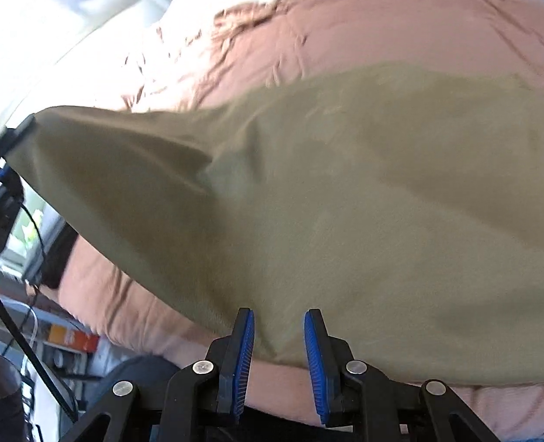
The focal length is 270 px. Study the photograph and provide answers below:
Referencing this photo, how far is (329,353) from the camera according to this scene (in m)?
0.08

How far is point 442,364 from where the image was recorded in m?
0.15

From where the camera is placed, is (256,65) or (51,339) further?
(51,339)

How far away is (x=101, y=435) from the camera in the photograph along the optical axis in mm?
48

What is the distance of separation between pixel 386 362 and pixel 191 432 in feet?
0.54

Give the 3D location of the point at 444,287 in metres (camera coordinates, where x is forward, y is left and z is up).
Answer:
(0.173, -0.126, -0.045)

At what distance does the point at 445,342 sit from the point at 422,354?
0.02 metres

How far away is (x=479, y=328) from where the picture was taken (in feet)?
0.49

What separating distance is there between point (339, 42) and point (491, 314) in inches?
16.67

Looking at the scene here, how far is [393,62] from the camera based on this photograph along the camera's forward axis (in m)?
0.29

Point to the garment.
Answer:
(369, 216)

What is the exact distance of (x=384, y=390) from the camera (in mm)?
61

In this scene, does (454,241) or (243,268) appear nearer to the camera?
(454,241)

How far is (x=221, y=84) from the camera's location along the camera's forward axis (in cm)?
49.2

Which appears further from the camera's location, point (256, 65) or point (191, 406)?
point (256, 65)

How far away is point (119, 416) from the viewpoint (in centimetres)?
5.1

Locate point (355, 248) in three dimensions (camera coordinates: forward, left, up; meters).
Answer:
(0.220, -0.067, -0.022)

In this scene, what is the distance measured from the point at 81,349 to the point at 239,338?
1407 mm

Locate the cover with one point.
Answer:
(456, 32)
